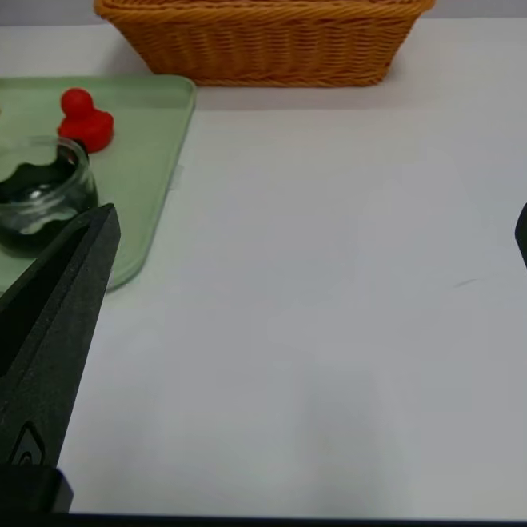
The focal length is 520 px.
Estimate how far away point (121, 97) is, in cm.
48.8
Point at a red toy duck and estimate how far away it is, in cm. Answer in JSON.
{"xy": [87, 125], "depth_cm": 41.3}
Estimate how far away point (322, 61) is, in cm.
46.9
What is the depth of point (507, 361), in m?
0.28
